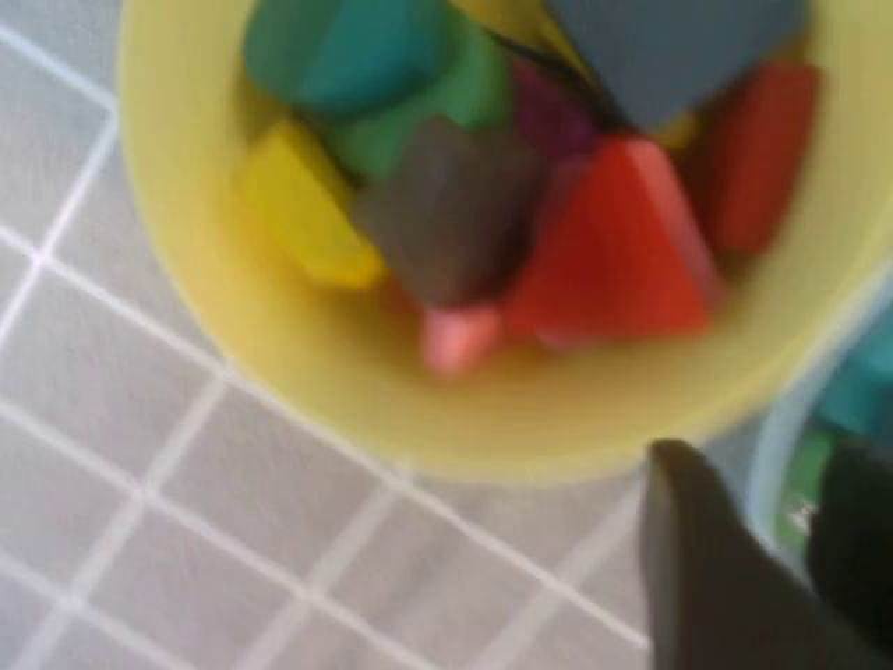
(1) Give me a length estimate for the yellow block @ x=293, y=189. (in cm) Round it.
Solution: 3 centimetres
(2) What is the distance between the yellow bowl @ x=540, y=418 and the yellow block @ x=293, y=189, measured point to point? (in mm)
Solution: 59 millimetres
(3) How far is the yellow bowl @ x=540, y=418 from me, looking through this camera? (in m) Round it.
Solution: 0.15 metres
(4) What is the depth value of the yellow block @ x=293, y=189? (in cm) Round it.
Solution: 15 centimetres
